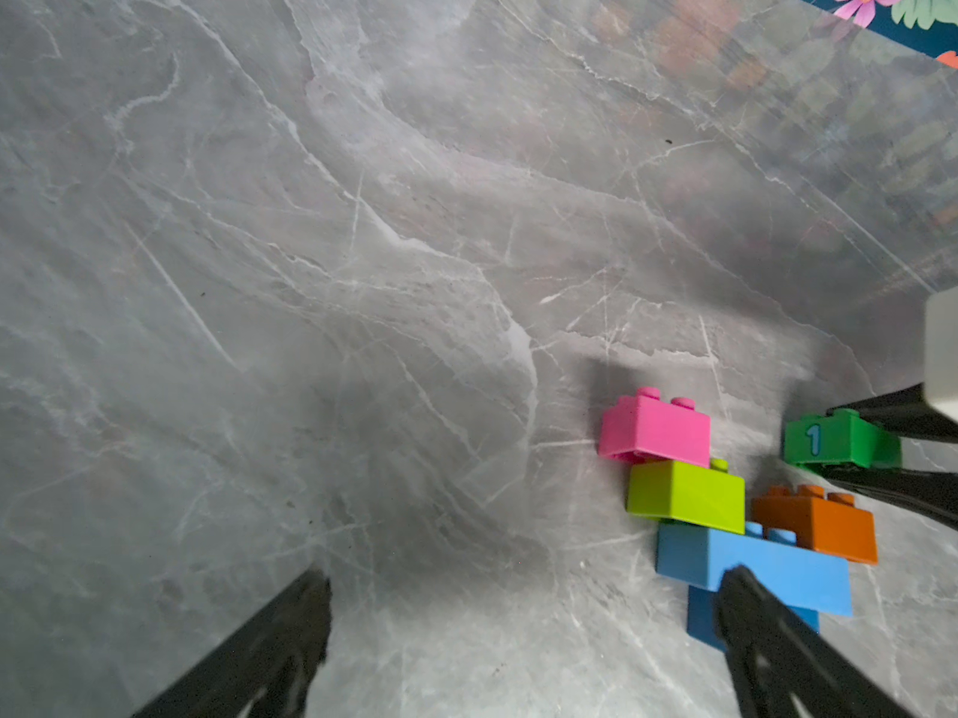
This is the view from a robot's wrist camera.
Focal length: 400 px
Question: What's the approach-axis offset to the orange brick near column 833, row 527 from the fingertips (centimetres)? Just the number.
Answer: 5.1

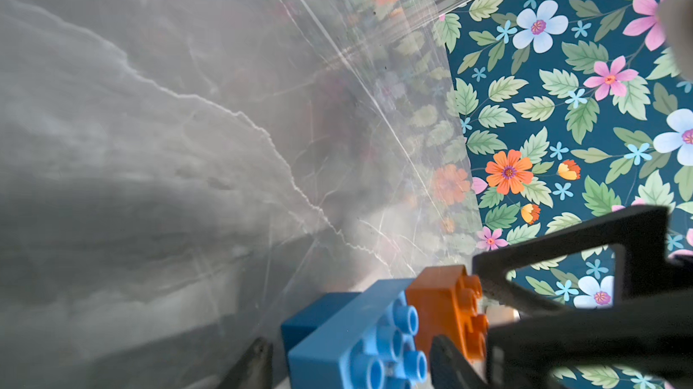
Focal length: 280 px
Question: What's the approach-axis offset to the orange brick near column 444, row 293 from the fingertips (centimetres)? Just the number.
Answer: 1.3

